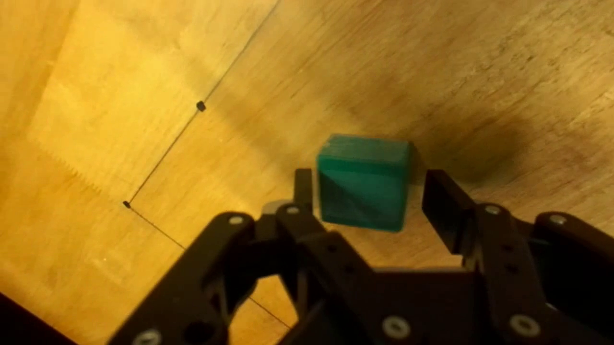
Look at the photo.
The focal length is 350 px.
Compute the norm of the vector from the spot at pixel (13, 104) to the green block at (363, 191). 239mm
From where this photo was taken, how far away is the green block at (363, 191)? 155mm
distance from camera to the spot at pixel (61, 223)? 283mm
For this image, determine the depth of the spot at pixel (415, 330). 72mm
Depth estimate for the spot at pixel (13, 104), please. 233mm
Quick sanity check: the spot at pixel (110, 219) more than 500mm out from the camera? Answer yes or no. no
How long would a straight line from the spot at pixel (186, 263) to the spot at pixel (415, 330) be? 60mm
